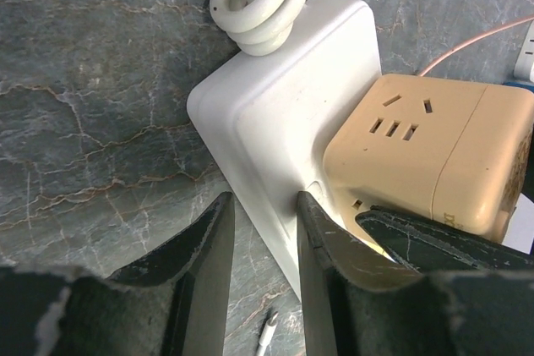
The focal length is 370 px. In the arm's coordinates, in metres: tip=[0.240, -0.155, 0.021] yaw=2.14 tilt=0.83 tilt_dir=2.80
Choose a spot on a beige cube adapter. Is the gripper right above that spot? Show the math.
Beige cube adapter: pixel (427, 152)
Spot straight below the gripper: (262, 199)
Offset right in the picture ≈ 0.027 m
Offset up in the picture ≈ 0.029 m
Picture right, in the arm's axes = (cos(yaw), sin(yaw)) = (cos(2.14), sin(2.14)) = (-0.539, 0.842)
Picture up, in the arm's axes = (-sin(yaw), cos(yaw)) = (-0.842, -0.539)
Move = offset right × picture right + offset up × picture up = 0.027 × (-0.539, 0.842) + 0.029 × (-0.842, -0.539) = (-0.039, 0.007) m
Target = tip + move = (0.240, -0.155) + (-0.039, 0.007) = (0.201, -0.148) m
Length of the move = √((-0.039)² + 0.007²) = 0.040 m
Lined up (within 0.02 m)? 0.040 ≥ 0.02, so no
